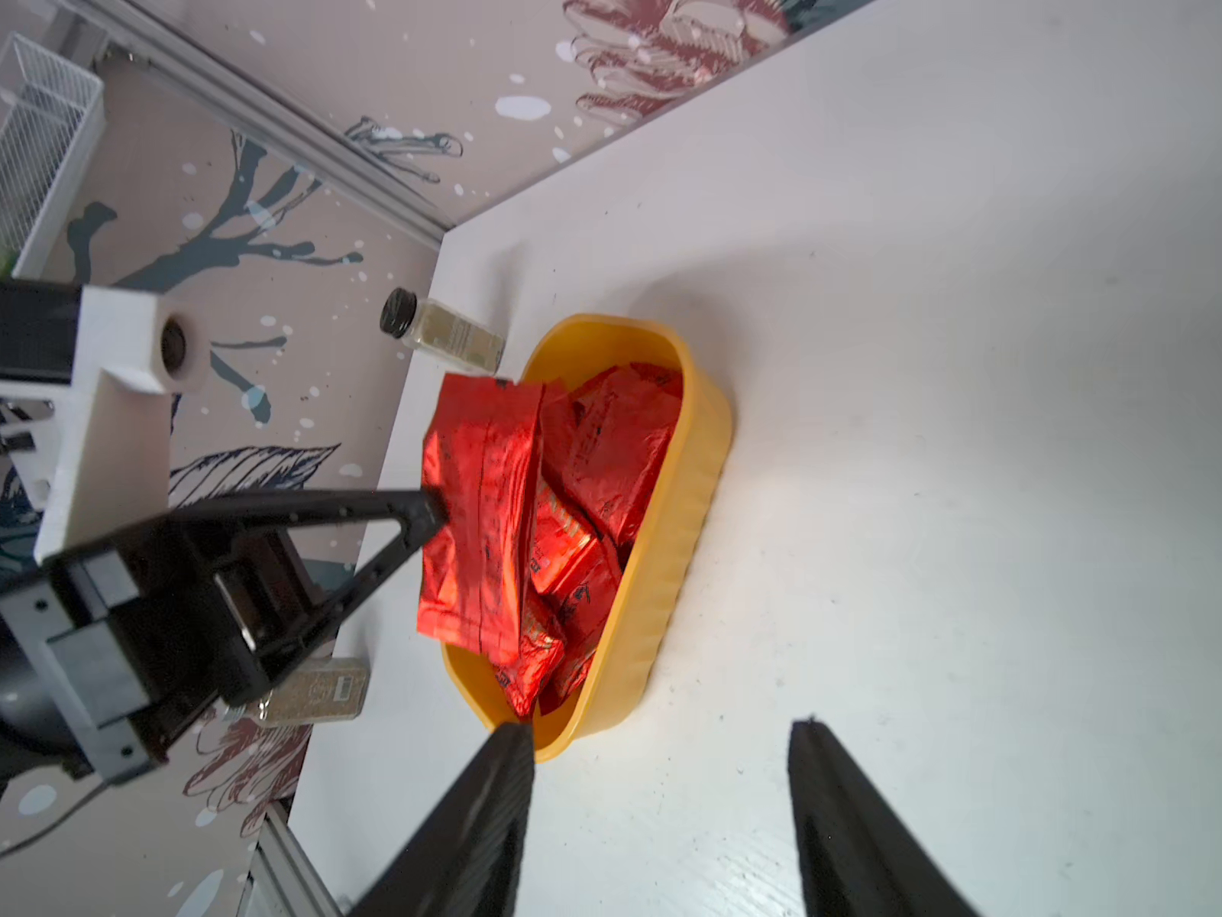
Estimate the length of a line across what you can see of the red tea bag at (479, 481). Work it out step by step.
Actual span ≈ 10.4 cm
Opposite edges: (465, 648), (488, 378)
Span in the image = √((488 - 465)² + (648 - 378)²) = 271 px
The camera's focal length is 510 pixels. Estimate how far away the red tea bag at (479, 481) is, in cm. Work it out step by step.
Depth = focal length · actual span / span in the image = 510 · 10.4 / 271 = 19.6 cm
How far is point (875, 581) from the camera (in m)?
0.252
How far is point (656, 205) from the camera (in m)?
0.436
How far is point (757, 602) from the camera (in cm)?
29.0
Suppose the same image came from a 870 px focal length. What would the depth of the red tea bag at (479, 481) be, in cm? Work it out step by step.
Depth = focal length · actual span / span in the image = 870 · 10.4 / 271 = 33.4 cm
